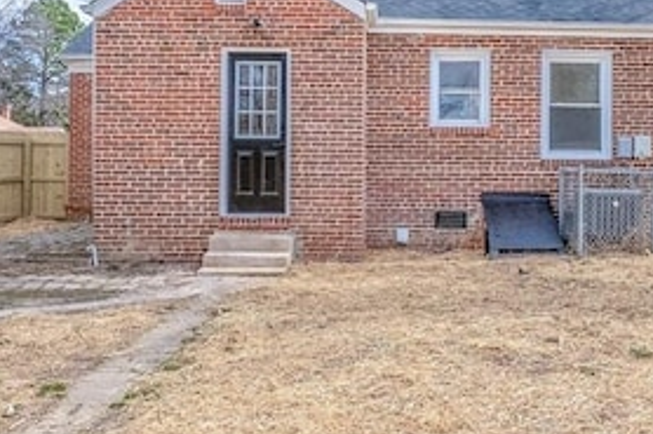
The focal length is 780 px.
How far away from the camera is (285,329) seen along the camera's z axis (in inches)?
250

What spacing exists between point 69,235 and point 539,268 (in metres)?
8.01

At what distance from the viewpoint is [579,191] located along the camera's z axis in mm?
10106

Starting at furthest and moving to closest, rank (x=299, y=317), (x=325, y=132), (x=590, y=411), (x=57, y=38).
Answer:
1. (x=57, y=38)
2. (x=325, y=132)
3. (x=299, y=317)
4. (x=590, y=411)

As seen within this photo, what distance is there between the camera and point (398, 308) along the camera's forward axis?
6.99 m

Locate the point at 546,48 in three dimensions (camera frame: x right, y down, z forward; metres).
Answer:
(3.10, -2.38, 10.52)

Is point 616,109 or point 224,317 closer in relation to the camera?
point 224,317

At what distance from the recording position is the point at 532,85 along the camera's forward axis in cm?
1057

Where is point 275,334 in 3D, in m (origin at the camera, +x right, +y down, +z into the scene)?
(-0.37, 0.89, 6.21)

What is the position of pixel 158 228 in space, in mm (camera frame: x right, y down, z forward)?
(-2083, 118, 10149)

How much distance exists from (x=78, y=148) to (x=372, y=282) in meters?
8.39

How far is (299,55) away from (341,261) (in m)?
2.68

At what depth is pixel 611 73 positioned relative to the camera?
415 inches

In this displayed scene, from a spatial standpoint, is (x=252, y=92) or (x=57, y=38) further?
(x=57, y=38)

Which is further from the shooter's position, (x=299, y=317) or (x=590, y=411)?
(x=299, y=317)

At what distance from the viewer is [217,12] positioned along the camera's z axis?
9824 millimetres

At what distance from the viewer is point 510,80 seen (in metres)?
10.6

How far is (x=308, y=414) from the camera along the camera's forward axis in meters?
4.27

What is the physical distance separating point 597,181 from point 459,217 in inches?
79.0

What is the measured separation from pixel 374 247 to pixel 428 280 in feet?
7.89

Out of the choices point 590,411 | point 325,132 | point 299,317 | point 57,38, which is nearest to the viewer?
point 590,411

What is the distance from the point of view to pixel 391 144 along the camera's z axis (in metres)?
10.7

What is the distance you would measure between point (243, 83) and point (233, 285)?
9.31ft
